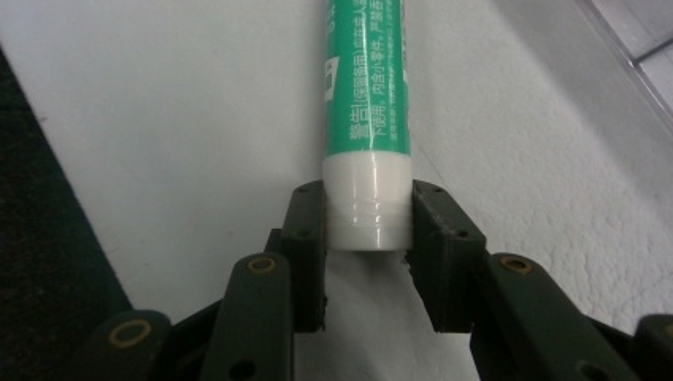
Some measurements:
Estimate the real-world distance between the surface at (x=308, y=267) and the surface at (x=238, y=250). 5.3 centimeters.
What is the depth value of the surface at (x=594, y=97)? 12.0 centimeters.
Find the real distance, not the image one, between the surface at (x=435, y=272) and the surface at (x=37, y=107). 14.3 centimeters.
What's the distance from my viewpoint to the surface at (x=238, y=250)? 11.4 centimeters.
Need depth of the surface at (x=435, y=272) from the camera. 7.2 centimeters.
